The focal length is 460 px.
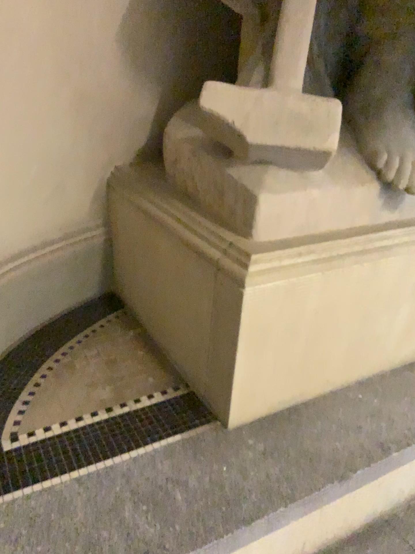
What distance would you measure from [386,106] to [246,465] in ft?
3.47

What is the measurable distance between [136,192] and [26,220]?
383mm

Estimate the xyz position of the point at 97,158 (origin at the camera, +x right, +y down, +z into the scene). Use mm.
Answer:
(-421, -445, 1763)

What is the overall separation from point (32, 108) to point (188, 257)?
0.71 metres

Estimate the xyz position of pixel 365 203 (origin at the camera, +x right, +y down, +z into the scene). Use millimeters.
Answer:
(451, -207, 1336)

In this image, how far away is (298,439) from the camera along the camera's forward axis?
1269 millimetres

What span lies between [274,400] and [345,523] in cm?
52

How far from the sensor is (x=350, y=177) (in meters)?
1.29

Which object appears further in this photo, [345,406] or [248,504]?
[345,406]

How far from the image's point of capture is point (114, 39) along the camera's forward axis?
1648 millimetres

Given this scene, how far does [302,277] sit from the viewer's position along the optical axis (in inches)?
46.9

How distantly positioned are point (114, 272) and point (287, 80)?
1.06 meters

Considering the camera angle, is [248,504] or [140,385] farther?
[140,385]

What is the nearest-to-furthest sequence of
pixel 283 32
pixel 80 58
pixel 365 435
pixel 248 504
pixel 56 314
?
pixel 248 504 < pixel 283 32 < pixel 365 435 < pixel 80 58 < pixel 56 314

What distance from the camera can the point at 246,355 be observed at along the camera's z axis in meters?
1.20

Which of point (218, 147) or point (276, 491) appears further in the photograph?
point (218, 147)

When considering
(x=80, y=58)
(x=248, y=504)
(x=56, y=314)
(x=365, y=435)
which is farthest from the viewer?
(x=56, y=314)

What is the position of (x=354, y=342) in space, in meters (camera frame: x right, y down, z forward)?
(0.45, 0.21, 1.44)

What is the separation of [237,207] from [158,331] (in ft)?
1.94

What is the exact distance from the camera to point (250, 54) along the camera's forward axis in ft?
5.09

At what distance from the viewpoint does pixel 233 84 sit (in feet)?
5.74

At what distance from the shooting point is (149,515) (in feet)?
3.38

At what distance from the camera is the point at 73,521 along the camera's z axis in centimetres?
101
